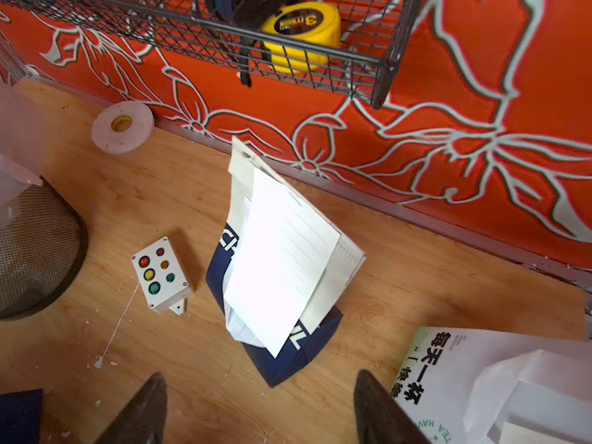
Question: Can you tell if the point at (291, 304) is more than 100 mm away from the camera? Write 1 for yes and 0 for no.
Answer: 1

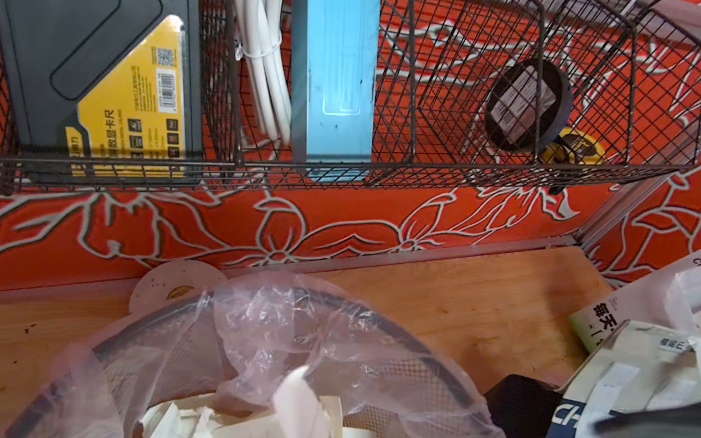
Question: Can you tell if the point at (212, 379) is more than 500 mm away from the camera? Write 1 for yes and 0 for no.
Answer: 0

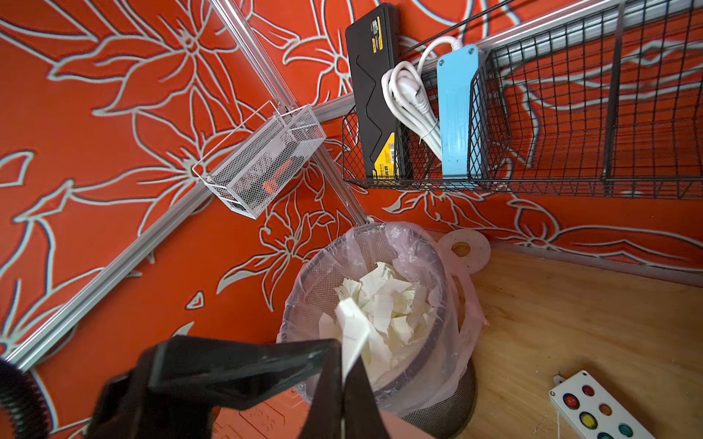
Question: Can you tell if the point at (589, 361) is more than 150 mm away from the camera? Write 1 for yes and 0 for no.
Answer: 1

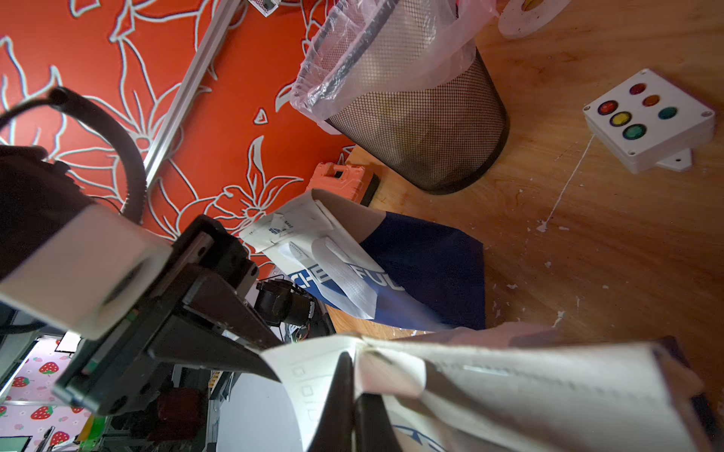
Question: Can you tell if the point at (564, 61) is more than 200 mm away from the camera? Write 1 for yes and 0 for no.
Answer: 1

